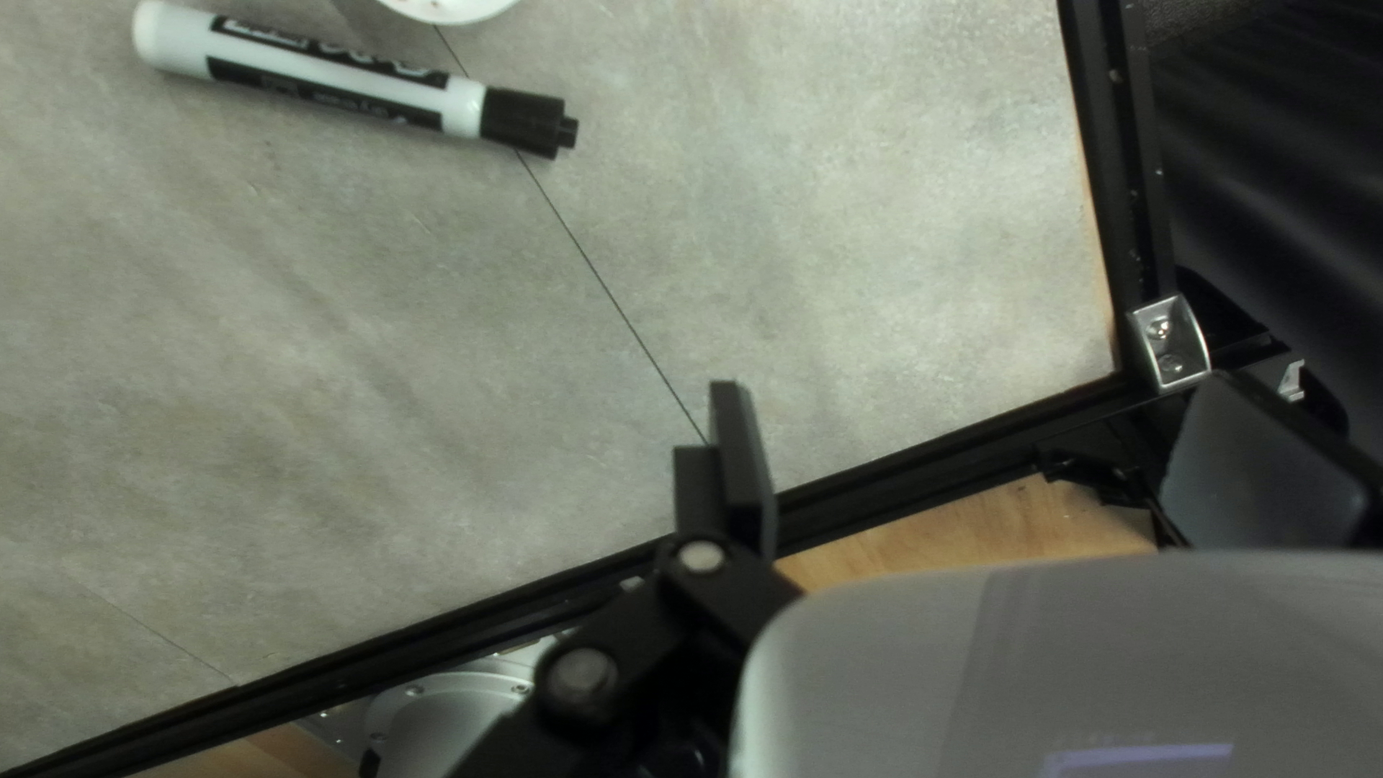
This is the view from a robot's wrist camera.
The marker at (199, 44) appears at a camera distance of 19.9 cm.
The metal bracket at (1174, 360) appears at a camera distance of 28.4 cm.
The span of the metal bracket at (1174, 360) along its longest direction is 3.3 cm.
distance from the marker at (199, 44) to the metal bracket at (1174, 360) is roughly 32.5 cm
